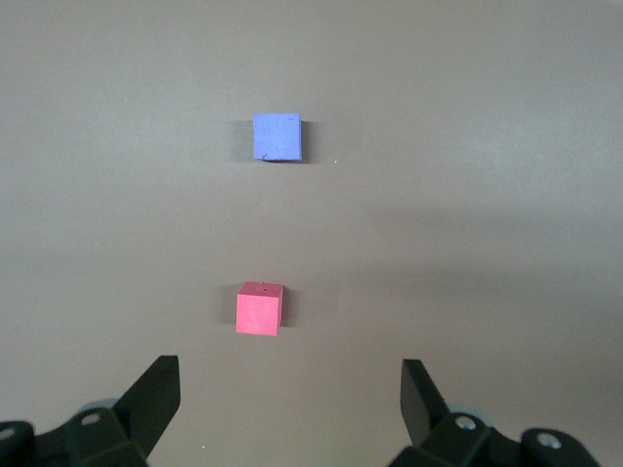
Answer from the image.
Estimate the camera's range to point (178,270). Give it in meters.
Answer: approximately 0.593 meters
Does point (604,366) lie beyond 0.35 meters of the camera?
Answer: yes
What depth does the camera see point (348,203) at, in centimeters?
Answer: approximately 57.2 centimeters
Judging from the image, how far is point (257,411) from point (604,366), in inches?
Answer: approximately 22.6 inches
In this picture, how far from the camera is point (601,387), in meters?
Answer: approximately 0.615 meters
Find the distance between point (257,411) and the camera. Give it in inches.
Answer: approximately 24.9 inches
